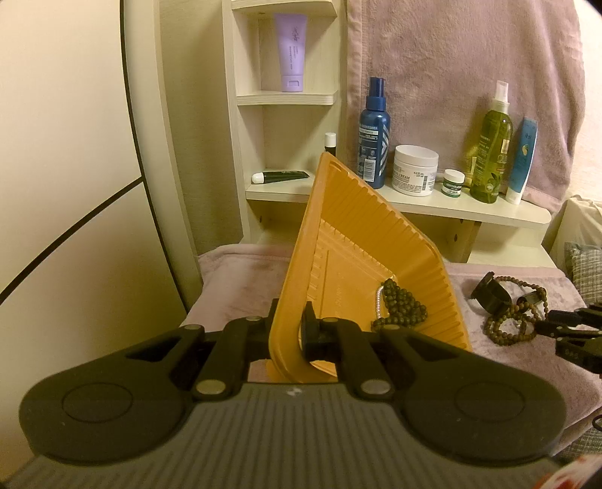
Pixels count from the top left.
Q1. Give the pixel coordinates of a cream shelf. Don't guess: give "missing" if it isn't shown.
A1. <452, 207>

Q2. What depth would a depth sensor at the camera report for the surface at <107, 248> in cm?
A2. Roughly 38.9 centimetres.

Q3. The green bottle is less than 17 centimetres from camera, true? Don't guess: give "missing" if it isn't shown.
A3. No.

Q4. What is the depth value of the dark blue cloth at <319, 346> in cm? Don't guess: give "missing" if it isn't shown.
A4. missing

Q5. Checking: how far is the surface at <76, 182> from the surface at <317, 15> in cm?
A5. Roughly 41.5 centimetres.

